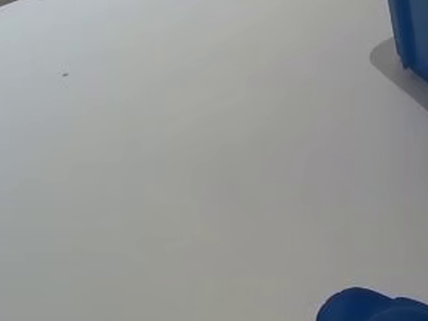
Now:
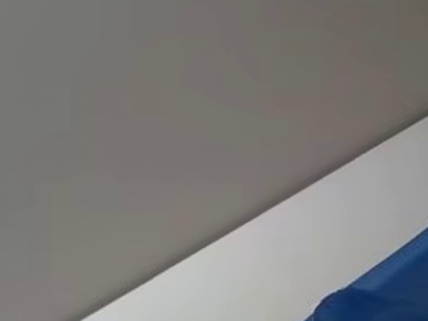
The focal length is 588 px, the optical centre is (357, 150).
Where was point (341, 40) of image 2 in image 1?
out of view
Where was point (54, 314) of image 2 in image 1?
out of view
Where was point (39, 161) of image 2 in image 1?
out of view
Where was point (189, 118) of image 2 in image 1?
out of view
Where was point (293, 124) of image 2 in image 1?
out of view
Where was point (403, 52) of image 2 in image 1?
out of view
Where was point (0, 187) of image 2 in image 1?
out of view
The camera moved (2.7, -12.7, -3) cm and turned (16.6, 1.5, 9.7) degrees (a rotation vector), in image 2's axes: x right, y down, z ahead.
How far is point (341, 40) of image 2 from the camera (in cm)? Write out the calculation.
In image 1: out of view, so can't triangulate
Estimated depth ≈ 58.0 cm
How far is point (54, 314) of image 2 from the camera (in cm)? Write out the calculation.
In image 1: out of view, so can't triangulate
Estimated depth ≈ 48.7 cm
